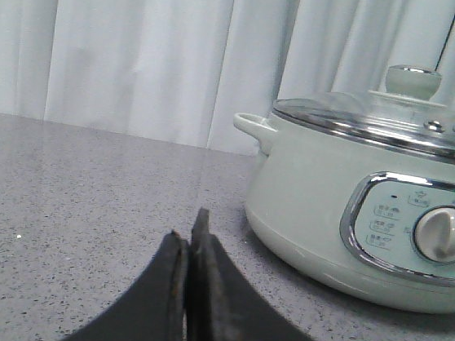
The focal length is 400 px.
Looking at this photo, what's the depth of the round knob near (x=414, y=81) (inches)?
14.2 in.
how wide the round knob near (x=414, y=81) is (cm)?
2.6 cm.
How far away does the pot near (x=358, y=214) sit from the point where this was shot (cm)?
29.4 cm.
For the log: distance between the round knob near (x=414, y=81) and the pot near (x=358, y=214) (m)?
0.149 m.
